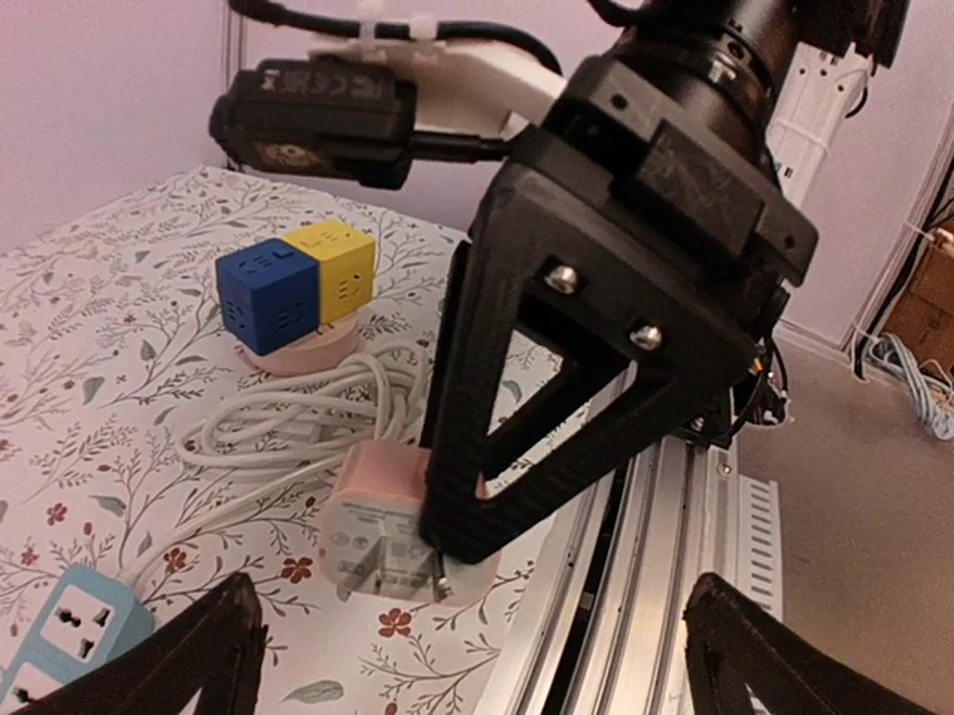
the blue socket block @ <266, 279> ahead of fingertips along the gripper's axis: 10.1 in.
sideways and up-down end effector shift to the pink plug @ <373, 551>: 0.9 in to the left, then 0.0 in up.
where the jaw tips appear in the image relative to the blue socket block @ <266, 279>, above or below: Below.
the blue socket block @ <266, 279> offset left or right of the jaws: 5.7 in to the left.
